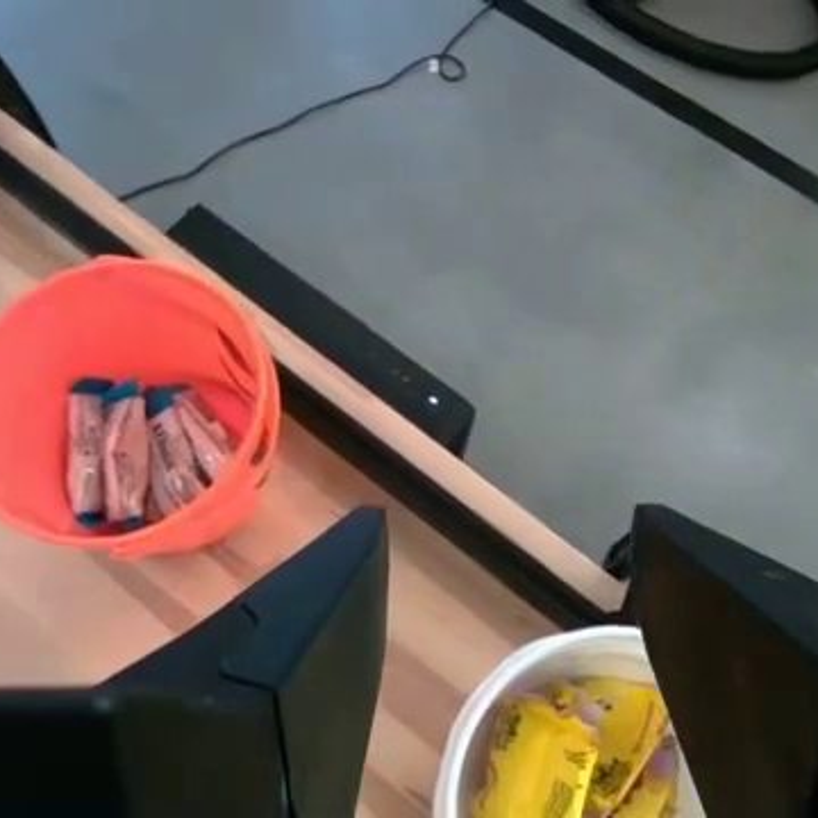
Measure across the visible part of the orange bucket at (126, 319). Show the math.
Actual span ~ 15.7 cm
Opposite edges: (89, 545), (147, 262)
Apparent span = sqrt((147 - 89)**2 + (545 - 262)**2) = 289 px
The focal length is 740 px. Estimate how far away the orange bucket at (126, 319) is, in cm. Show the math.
Distance from the camera = focal length * actual span / apparent span = 740 * 15.7 / 289 = 40.2 cm
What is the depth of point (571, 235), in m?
1.569
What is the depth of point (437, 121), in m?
1.670
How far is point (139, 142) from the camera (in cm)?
160.4
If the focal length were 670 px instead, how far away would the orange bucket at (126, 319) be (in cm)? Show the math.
Distance from the camera = focal length * actual span / apparent span = 670 * 15.7 / 289 = 36.4 cm
